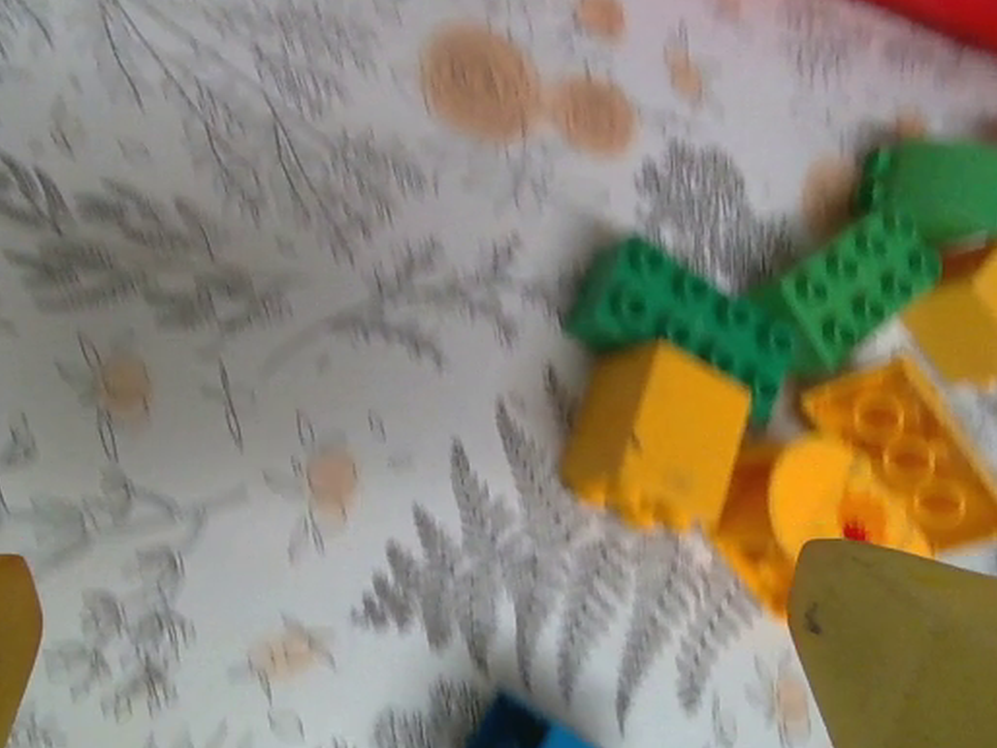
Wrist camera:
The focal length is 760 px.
Q1. what side of the yellow brick located at [660, 419] is the gripper on, horizontally speaking, in this image?
A1. left

Q2. Looking from the yellow brick located at [660, 419] in the image, is the blue lego located at [514, 739] up or down?
A2. down

Q3. Which side of the blue lego located at [514, 739] are the jaws on in the picture, left or right?
A3. left

